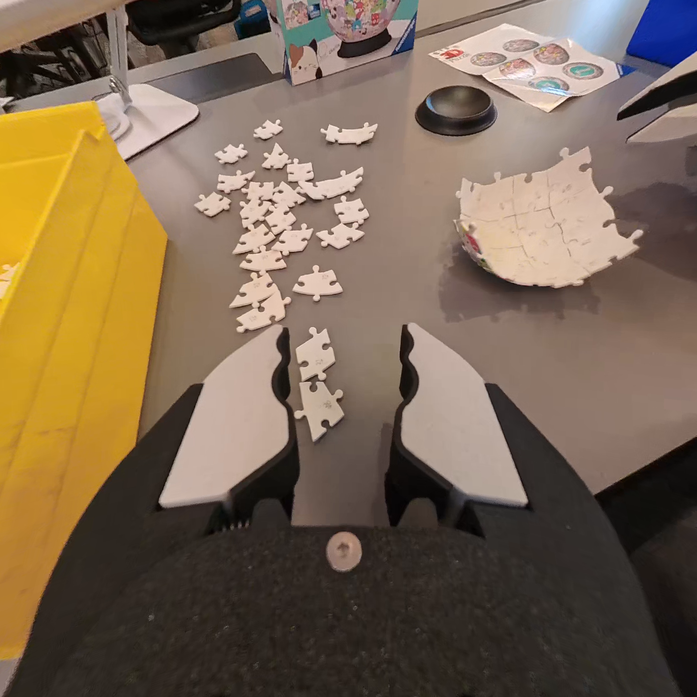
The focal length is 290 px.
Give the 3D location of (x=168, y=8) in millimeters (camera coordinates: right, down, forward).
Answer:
(-764, -1439, 1239)

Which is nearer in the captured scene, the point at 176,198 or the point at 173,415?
the point at 173,415

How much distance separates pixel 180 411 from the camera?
8.1 cm

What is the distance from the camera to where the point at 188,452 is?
0.229 feet

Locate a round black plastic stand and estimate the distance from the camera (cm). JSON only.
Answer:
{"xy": [455, 109], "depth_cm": 32.7}

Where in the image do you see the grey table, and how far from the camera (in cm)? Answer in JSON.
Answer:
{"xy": [528, 377], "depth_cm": 19.2}

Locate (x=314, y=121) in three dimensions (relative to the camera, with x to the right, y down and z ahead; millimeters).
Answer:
(-42, -277, 358)

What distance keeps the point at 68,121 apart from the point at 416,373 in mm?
288

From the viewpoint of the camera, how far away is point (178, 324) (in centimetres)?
23.3

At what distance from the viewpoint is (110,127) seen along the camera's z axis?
1.199 feet

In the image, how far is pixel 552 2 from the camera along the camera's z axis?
464mm

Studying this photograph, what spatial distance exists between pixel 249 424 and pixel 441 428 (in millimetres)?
50

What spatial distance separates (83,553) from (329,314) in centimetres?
18.8

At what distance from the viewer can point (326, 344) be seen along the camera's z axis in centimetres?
21.5

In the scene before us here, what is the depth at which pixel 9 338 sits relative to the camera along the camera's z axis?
0.118 metres

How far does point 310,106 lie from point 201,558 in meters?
0.476

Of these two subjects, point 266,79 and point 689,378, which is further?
point 266,79

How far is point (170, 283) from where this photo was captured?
25.4 cm

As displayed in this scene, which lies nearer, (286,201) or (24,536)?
(24,536)
